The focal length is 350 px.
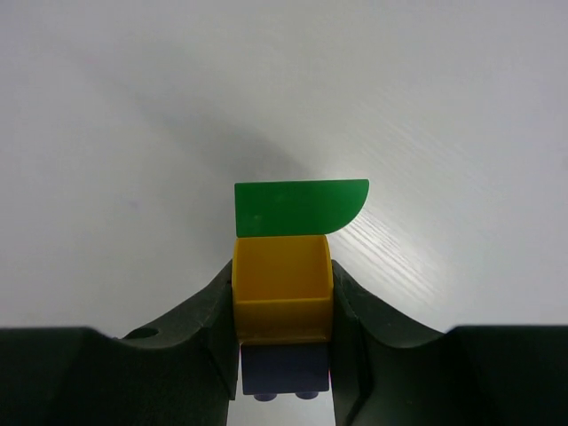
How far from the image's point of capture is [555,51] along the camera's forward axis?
243mm

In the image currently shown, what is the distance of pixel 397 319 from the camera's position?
8.4cm

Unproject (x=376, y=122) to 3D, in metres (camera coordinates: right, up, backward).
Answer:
(0.063, 0.067, -0.250)

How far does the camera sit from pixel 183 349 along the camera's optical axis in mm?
63

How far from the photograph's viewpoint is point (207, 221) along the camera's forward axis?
0.259m

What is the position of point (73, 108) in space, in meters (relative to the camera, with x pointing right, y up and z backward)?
(-0.158, 0.078, -0.253)

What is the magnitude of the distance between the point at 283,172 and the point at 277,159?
0.42 inches

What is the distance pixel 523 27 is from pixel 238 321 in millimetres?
277

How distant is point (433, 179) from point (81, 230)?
0.265 metres

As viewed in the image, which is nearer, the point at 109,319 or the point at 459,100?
the point at 459,100

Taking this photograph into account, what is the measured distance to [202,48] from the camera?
247mm

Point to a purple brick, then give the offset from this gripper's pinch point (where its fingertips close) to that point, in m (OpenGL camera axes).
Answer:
(284, 377), offset (0.001, -0.035, 0.025)

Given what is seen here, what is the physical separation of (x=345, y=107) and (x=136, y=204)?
0.555ft

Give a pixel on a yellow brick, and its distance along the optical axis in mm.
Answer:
[282, 297], 112 mm

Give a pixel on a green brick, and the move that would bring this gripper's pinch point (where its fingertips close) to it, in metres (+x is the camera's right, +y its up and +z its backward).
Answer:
[300, 209], offset (0.006, 0.025, 0.026)

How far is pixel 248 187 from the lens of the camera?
0.398 ft

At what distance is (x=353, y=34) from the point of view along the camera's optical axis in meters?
0.244

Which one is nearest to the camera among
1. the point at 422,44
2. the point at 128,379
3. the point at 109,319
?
the point at 128,379

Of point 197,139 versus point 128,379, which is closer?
point 128,379

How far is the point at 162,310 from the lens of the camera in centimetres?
26.6
